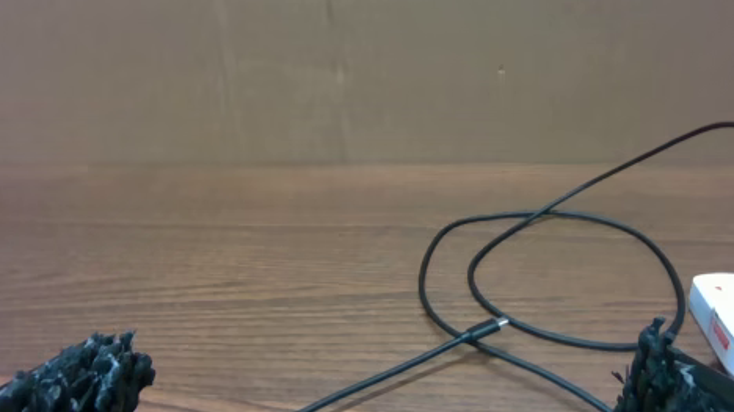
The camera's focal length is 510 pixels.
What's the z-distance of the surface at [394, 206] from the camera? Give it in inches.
Around 22 in.

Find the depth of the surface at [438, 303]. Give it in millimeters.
Around 399 mm.

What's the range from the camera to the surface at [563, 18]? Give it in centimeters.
Around 54 cm.

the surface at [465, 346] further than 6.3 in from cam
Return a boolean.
True

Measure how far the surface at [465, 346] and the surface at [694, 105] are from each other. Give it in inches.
Around 16 in.

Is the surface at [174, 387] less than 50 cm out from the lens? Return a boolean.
True

